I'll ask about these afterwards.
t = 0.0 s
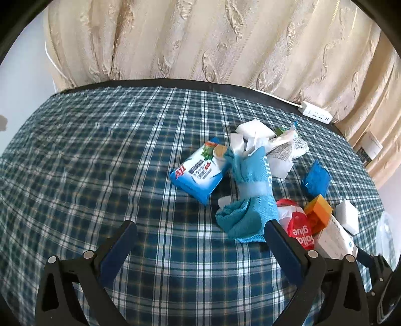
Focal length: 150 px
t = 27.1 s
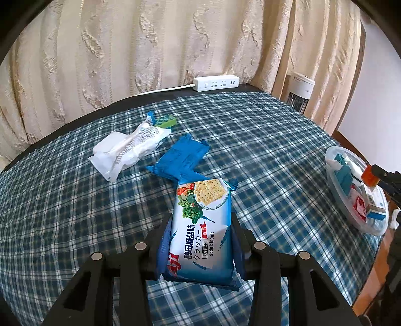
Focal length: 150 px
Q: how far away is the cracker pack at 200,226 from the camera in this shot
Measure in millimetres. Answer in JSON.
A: {"estimate_mm": 103}
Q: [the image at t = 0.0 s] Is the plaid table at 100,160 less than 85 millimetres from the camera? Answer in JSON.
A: {"estimate": false}
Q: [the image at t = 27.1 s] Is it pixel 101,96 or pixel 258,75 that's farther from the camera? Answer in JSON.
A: {"estimate": "pixel 258,75"}
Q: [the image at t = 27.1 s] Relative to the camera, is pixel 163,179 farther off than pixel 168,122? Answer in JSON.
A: {"estimate": false}
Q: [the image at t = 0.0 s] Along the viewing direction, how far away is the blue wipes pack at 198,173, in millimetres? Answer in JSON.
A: {"estimate_mm": 165}
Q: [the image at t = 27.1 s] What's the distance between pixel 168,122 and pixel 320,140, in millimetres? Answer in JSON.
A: {"estimate_mm": 385}
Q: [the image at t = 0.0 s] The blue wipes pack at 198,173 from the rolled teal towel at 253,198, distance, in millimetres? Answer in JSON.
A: {"estimate_mm": 64}
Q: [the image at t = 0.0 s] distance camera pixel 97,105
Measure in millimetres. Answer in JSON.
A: {"estimate_mm": 258}
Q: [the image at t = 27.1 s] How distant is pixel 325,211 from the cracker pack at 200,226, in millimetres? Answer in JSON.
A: {"estimate_mm": 215}
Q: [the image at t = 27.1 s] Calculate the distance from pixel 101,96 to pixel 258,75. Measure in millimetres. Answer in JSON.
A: {"estimate_mm": 587}
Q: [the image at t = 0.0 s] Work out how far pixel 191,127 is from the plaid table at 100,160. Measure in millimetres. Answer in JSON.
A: {"estimate_mm": 151}
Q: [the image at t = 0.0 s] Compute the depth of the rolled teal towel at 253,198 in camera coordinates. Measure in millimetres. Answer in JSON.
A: {"estimate_mm": 130}
